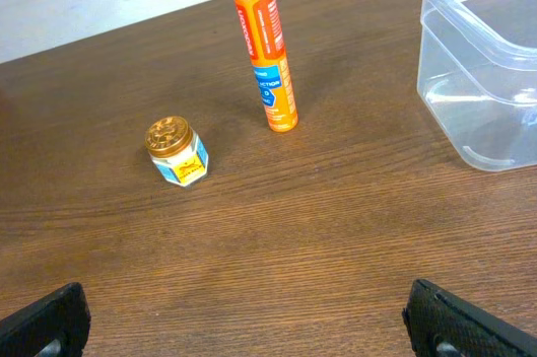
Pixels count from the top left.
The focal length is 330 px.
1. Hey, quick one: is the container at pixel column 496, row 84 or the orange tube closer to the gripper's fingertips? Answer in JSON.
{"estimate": "container"}
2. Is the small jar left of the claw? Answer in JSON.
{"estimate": true}
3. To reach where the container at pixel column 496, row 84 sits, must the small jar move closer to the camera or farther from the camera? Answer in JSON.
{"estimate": "closer"}
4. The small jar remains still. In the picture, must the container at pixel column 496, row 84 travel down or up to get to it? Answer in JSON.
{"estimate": "down"}
